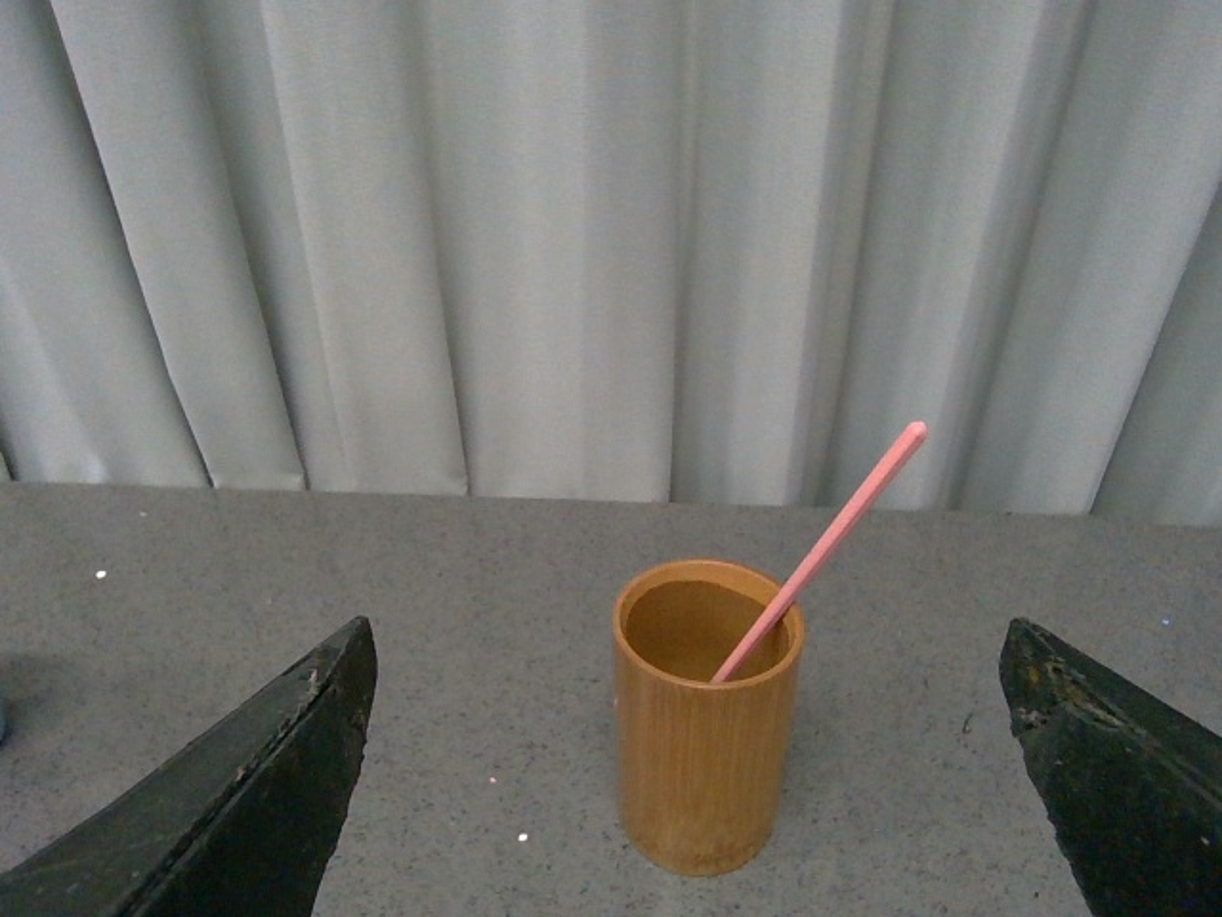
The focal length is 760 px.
Q1. Determine the physical width of the holder. (Unit: centimetres) Roughly is fine.
A1. Roughly 7cm.

Q2. What is the longest measurement of the holder? (Unit: centimetres) Roughly is fine.
A2. Approximately 15cm.

